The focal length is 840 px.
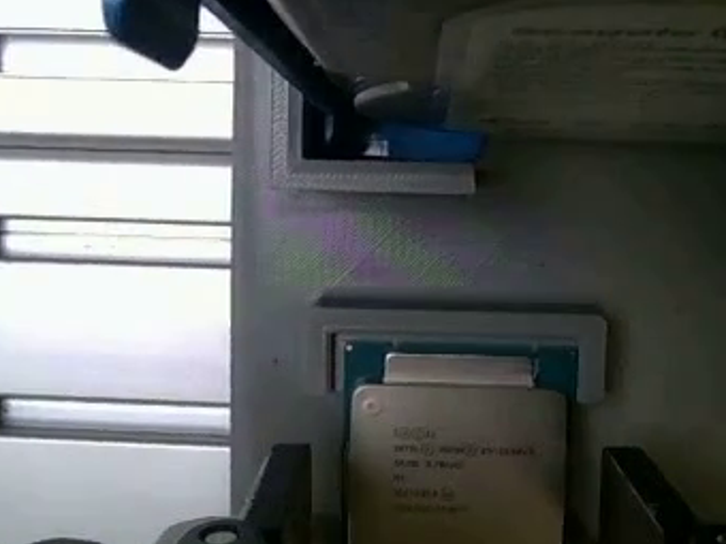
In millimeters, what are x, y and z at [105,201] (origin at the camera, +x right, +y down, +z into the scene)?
(-55, -15, 181)

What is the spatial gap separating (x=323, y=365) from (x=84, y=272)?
59 millimetres

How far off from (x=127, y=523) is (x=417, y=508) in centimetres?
6.9

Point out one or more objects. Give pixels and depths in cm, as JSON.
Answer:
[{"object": "cpu", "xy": [458, 481], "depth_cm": 16.2}]

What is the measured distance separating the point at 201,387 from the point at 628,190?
0.324ft

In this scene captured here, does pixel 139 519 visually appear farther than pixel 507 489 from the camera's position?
Yes

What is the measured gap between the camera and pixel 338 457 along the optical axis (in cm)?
17.5

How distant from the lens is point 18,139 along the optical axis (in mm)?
181

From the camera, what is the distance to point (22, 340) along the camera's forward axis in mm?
186

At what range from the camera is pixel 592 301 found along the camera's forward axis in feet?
0.556

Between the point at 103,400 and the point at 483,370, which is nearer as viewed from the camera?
the point at 483,370

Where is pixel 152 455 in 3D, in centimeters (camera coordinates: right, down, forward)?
(-4.6, 4.0, 18.8)

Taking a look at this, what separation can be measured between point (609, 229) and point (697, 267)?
0.019 metres

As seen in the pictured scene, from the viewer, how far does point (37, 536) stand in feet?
0.630

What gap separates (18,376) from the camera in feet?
0.615

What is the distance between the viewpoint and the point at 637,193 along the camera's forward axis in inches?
6.54

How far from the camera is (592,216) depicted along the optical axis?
16.7 centimetres
